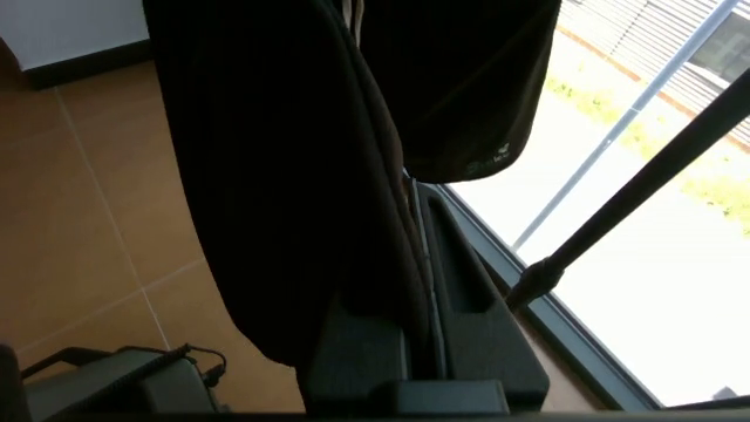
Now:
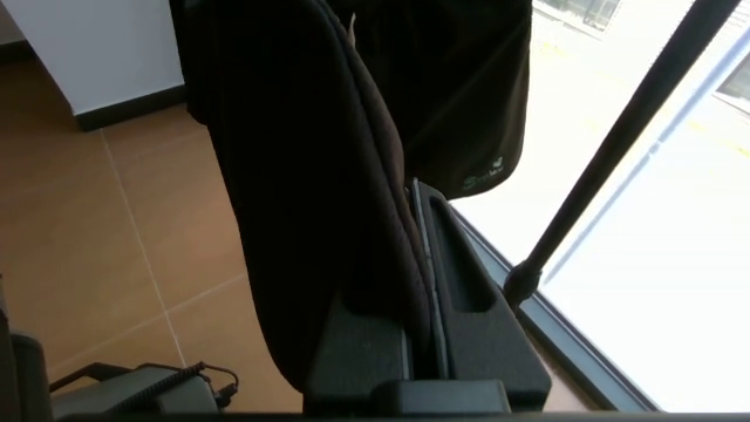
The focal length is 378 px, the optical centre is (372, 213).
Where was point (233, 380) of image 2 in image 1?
[221, 361]
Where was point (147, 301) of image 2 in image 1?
[121, 278]
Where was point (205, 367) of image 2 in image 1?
[191, 349]
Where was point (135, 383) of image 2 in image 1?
[117, 368]
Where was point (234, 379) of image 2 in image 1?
[222, 360]
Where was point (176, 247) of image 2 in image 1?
[150, 220]
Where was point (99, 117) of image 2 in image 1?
[52, 74]
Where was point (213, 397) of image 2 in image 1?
[201, 379]
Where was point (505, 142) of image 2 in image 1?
[514, 128]
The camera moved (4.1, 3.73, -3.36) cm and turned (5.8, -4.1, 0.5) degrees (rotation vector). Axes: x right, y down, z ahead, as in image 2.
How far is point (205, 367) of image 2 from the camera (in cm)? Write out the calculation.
Same point in image 1: (191, 349)
Lens distortion: small
Without the rotation = (191, 349) rotated by (-5.8, 4.1, -0.5) degrees = (218, 390)
Disparity in y = 390 - 367 = 23 px
Pixels from centre = 390 - 213 = 177 px
Depth = (focal length × move down - pixels from centre × move ahead) / disparity = (378 × 3.73 - 177 × (-3.36)) / 23 = (1409.94 - (-594.72)) / 23 = 2004.66 / 23 = 87.2 cm
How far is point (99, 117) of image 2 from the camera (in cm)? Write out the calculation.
Same point in image 1: (52, 74)
Lens distortion: small
Without the rotation = (52, 74) rotated by (-5.8, 4.1, -0.5) degrees = (103, 125)
Disparity in y = 125 - 117 = 8 px, too small to triangulate
Depth ≈ 176.3 cm
